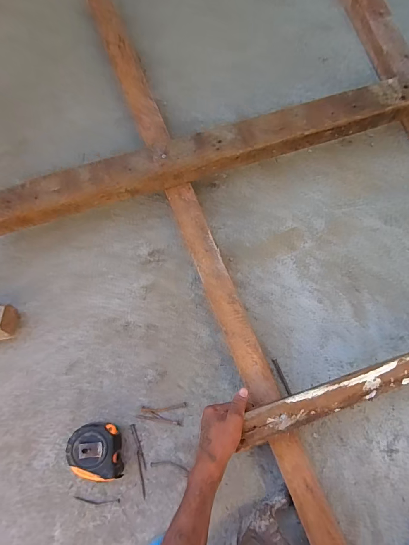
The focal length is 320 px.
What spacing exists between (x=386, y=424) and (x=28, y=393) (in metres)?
0.619

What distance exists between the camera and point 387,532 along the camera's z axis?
43.5 cm

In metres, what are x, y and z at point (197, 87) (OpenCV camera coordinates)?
(-0.009, -0.383, 0.738)

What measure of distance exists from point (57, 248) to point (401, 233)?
0.658m

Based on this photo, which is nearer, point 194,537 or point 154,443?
point 194,537

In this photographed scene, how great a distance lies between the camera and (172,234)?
2.065 ft

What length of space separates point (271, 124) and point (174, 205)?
0.222 metres

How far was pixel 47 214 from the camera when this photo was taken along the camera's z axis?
58.2 cm

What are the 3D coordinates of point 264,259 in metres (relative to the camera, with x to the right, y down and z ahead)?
(0.117, -0.018, 0.598)

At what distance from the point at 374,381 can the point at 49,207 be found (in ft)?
1.939

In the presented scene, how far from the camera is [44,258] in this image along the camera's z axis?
637 mm

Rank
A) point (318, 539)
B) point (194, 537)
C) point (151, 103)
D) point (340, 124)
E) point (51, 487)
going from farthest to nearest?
point (151, 103) > point (340, 124) > point (51, 487) > point (318, 539) > point (194, 537)

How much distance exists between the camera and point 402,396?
49.7 cm

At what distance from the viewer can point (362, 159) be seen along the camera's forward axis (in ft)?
2.153

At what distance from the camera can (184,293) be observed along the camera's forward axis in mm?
594

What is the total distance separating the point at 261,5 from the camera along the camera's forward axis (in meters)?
0.822

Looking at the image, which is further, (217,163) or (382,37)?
(382,37)

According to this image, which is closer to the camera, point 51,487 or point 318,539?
point 318,539

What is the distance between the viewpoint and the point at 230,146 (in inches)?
22.74

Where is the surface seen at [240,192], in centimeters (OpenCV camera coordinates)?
(7.6, -15.1, 65.4)

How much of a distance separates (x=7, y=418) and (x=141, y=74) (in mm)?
699

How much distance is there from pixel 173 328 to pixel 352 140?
52.9 centimetres

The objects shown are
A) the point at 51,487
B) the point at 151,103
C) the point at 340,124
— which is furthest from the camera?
the point at 151,103
